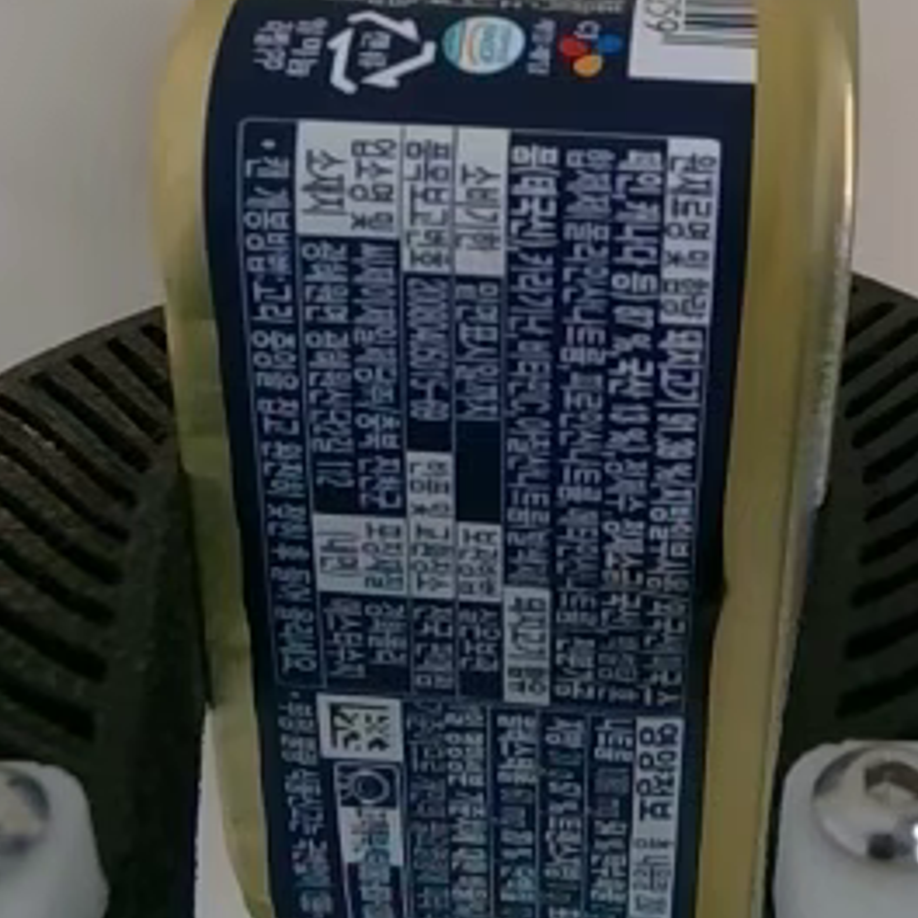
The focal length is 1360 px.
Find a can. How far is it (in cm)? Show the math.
Location: (509, 203)
Edges: (182, 462), (825, 462)
Span in pixels = 825 - 182 = 643 px
Physical span: about 4.8 cm
Distance from the camera = focal length * physical span / span in pixels = 1360 * 4.8 / 643 = 10.2 cm
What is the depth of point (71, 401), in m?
0.110
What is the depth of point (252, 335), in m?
0.098
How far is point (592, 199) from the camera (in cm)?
9.3
